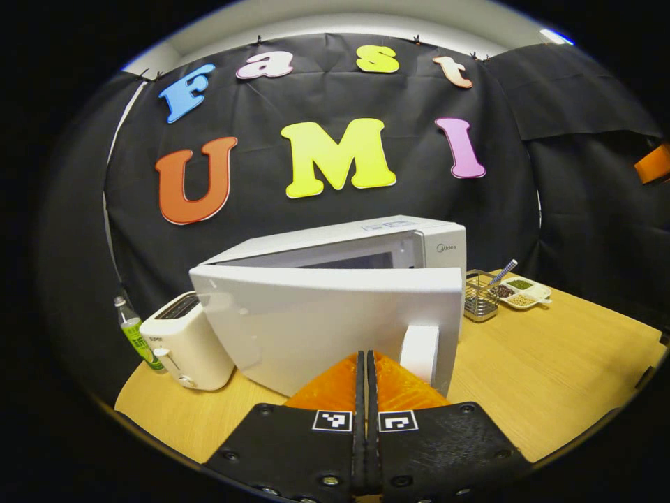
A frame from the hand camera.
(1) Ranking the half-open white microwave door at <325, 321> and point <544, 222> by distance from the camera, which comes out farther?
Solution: The farther one is point <544, 222>.
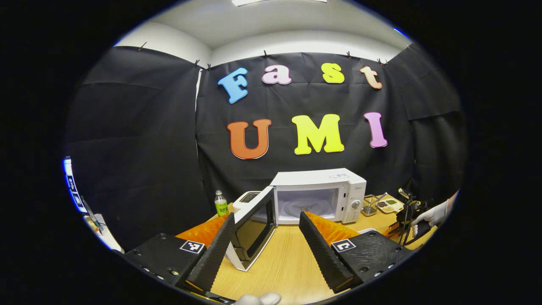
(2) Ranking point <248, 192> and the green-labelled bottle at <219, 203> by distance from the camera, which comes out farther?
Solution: The farther one is point <248, 192>.
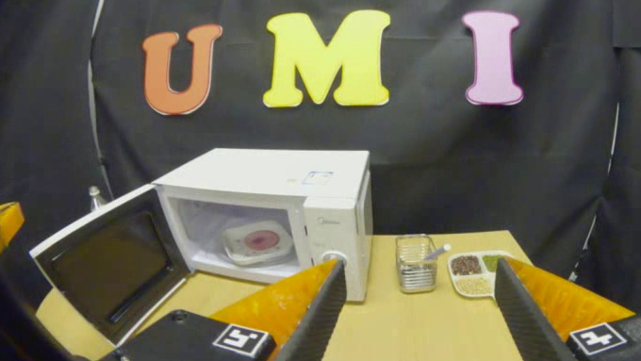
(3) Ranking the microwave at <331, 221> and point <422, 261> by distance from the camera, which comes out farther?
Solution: The farther one is point <422, 261>.
